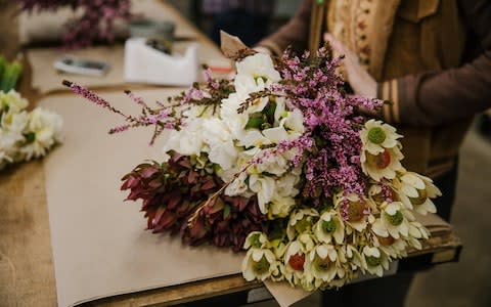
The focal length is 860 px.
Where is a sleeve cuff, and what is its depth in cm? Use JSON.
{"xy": [390, 100], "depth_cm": 157.0}
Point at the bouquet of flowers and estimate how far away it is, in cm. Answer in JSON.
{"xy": [279, 173], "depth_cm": 125.1}
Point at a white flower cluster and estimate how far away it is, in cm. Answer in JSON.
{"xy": [349, 224], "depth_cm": 124.3}
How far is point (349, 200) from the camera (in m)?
1.239
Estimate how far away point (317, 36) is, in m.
1.775
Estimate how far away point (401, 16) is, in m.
1.561
